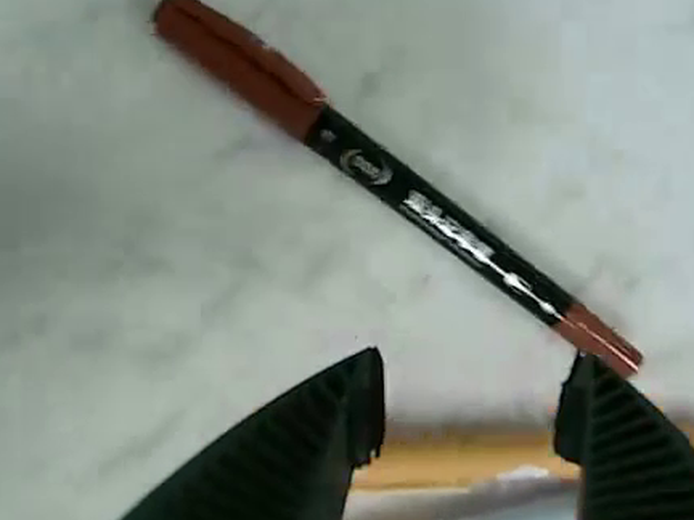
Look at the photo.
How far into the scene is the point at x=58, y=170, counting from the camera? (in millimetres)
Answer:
Approximately 173 millimetres.
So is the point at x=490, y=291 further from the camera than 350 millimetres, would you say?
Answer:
No.
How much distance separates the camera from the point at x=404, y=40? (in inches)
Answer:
Looks like 7.0 inches.
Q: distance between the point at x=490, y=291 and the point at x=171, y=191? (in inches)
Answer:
That's roughly 3.3 inches.
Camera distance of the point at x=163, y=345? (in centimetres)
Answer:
17.9 centimetres or so.
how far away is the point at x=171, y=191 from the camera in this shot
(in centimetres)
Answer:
Estimated at 17.6 centimetres.
